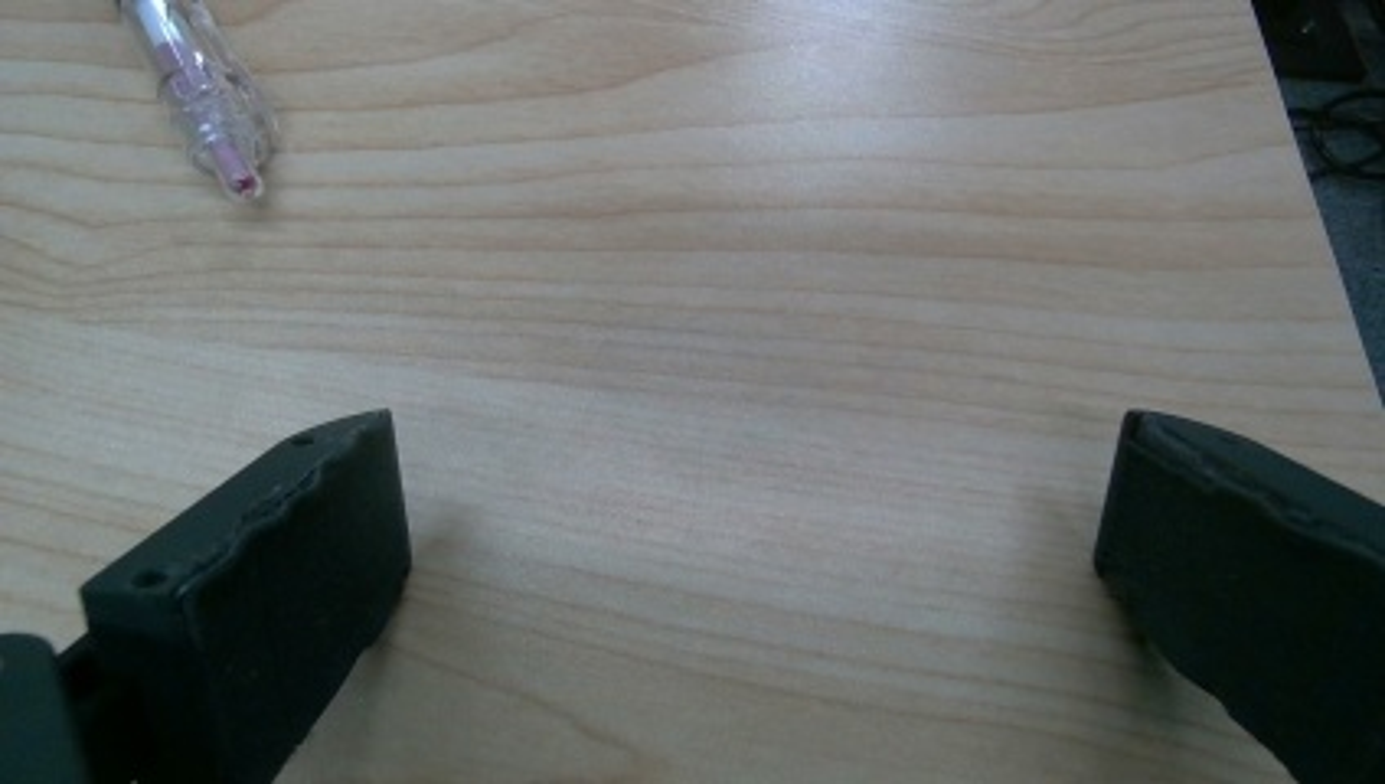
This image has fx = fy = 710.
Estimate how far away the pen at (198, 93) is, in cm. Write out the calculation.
Actual span: about 1.6 cm
Opposite edges: (172, 107), (245, 70)
Span in the image = sqrt((245 - 172)^2 + (107 - 70)^2) = 82 px
Depth = focal length * actual span / span in the image = 710 * 1.6 / 82 = 13.9 cm
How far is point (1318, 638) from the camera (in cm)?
5.9
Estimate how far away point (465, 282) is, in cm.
11.8
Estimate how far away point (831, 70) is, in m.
0.141
